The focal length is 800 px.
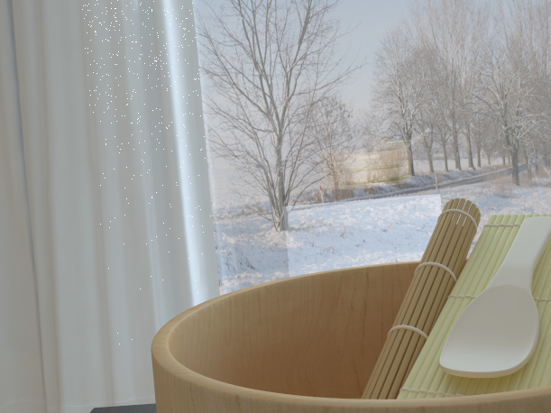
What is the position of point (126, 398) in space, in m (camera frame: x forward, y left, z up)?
(1.80, 0.32, -0.41)

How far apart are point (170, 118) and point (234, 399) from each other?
54.8 inches

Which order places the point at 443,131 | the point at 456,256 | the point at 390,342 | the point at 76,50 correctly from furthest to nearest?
the point at 443,131, the point at 76,50, the point at 456,256, the point at 390,342

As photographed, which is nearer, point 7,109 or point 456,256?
point 456,256

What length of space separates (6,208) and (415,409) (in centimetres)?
160

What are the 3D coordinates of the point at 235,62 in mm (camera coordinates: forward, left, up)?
(1918, 96, 348)

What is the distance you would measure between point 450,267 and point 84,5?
131 cm

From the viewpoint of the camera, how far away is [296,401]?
41cm

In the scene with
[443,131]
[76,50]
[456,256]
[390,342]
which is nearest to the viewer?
[390,342]

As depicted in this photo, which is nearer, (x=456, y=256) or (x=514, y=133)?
(x=456, y=256)

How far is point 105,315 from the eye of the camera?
1796 millimetres

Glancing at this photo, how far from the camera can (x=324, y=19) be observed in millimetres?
1887

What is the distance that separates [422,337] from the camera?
62cm

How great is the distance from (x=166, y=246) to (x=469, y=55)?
0.84 metres

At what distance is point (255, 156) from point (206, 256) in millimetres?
275

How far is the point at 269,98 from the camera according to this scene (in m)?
1.92

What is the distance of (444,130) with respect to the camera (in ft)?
6.20

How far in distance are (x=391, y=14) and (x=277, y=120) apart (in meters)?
0.37

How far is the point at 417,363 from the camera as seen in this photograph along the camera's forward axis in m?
0.60

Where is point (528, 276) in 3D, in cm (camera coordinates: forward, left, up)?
(63, -20, -6)

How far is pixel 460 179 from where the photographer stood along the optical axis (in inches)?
74.7

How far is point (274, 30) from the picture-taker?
190 cm
